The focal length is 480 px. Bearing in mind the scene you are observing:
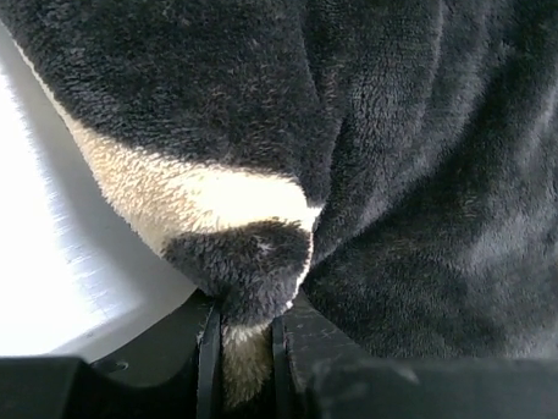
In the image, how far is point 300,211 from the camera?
0.111 m

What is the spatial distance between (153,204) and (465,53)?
0.394 ft

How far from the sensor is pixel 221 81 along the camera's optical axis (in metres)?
0.105

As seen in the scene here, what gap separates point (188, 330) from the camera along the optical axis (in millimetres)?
91

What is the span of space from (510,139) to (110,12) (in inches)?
5.17

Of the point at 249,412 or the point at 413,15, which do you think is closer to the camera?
the point at 249,412

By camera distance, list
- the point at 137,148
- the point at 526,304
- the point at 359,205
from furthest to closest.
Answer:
the point at 526,304
the point at 359,205
the point at 137,148

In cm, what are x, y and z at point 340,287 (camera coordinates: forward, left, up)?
(12.7, -1.6, -2.1)

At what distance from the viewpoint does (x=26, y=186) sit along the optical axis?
113mm

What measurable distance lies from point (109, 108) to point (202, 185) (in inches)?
0.93

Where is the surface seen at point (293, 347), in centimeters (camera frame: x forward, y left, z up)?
(8.2, -0.3, -2.4)

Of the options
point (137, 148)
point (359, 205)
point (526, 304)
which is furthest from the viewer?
point (526, 304)

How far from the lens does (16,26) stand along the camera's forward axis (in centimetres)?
9.3

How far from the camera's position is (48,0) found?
0.092 meters

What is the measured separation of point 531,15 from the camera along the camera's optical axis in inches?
6.88

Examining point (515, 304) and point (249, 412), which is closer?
point (249, 412)

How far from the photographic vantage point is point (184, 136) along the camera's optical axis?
99 mm

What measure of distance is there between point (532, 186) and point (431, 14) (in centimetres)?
7.6

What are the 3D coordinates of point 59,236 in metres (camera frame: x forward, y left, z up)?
(0.117, 0.055, -0.007)

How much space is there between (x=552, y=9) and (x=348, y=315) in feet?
0.457

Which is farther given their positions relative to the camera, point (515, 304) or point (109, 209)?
point (515, 304)

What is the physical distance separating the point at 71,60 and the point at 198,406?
0.069 meters

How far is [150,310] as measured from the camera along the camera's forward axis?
13.0cm
